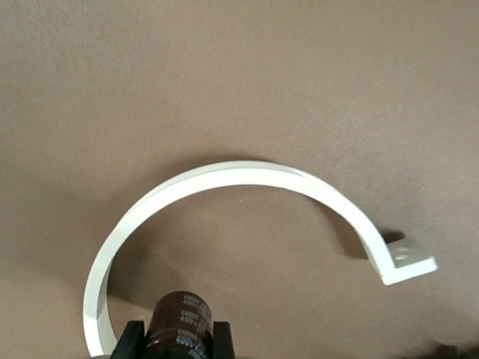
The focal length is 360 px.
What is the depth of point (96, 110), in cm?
16.6
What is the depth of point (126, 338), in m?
0.147
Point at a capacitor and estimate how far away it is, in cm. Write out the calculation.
Location: (176, 342)
Endpoints: (145, 347), (212, 347)
Size in the image = 212 - 145 = 67 px
Actual size: about 2.6 cm
Distance from the camera = focal length * actual size / size in the image = 360 * 2.6 / 67 = 14.0 cm
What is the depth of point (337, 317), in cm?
20.0
